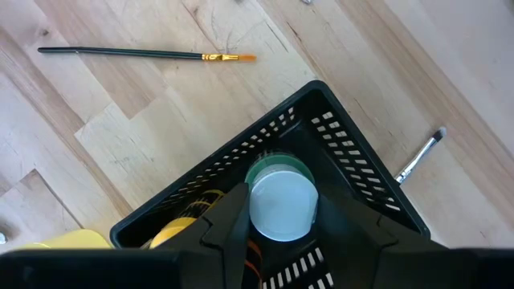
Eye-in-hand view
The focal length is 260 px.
- Verify: TCP axis passes within 1 cm of the basket at [307, 128].
- no
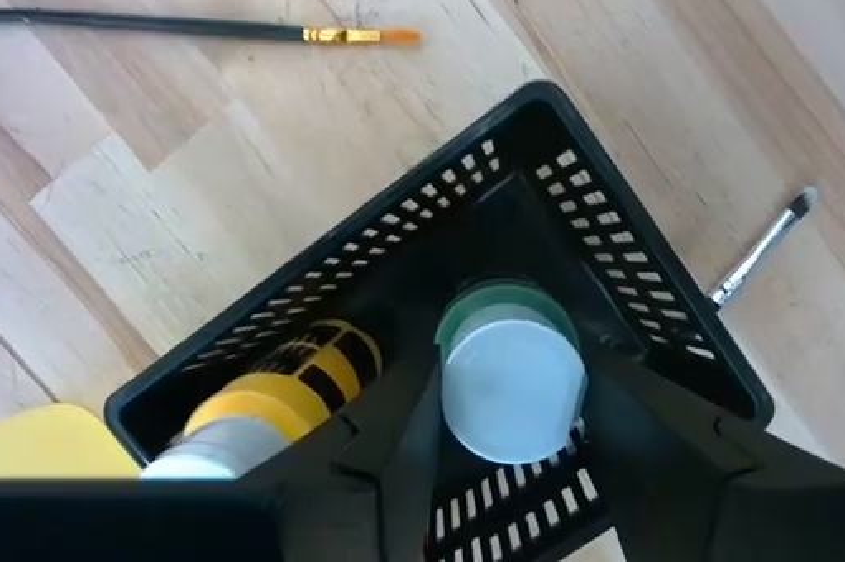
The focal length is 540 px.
- Verify: TCP axis passes within 3 cm of the black basket at [516, 205].
- yes
